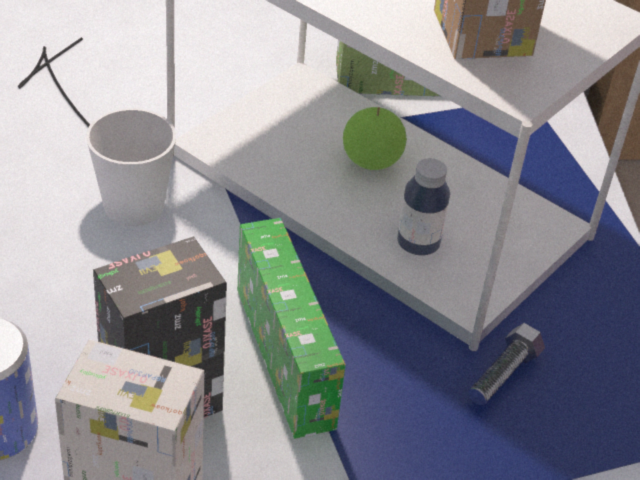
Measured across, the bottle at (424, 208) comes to 1.7 in.
